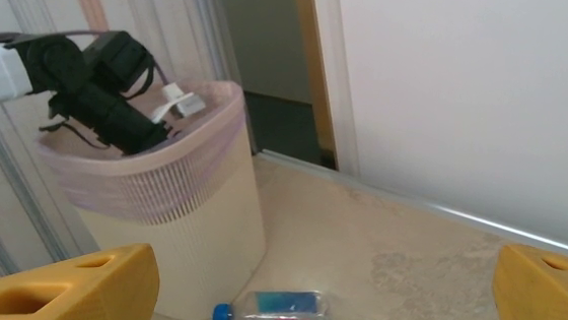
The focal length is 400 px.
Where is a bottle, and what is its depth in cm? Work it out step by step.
Location: (269, 316)
Edge pixels: (213, 316), (326, 316)
Size in the image = 326 - 213 = 113 px
Physical size: about 15.7 cm
Distance from the camera = focal length * physical size / size in the image = 400 * 15.7 / 113 = 55.6 cm
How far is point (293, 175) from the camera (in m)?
0.926
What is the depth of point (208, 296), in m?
0.562
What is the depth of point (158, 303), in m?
0.591
